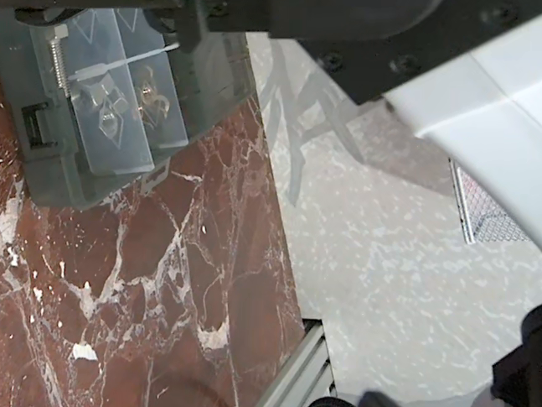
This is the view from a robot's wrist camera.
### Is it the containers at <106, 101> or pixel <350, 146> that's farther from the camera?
pixel <350, 146>

